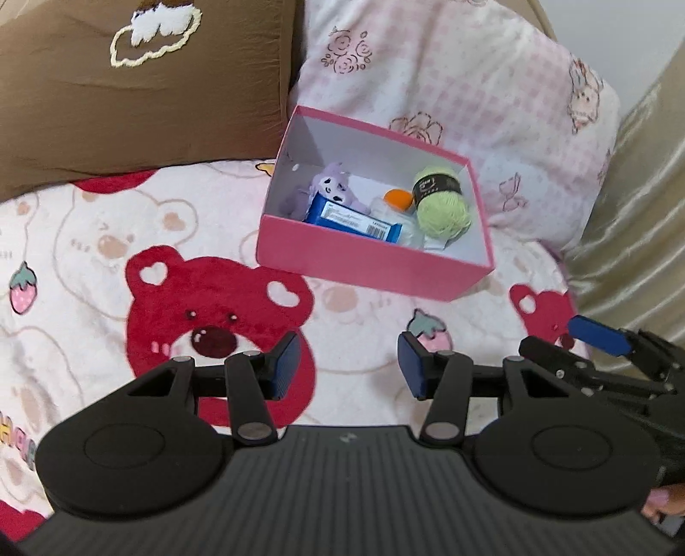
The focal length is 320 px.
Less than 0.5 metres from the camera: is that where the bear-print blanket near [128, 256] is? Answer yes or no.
Yes
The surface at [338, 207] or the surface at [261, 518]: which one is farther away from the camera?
surface at [338, 207]
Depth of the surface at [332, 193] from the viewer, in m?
0.451
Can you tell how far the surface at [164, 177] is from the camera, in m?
0.421
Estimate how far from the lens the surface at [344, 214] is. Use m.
0.425
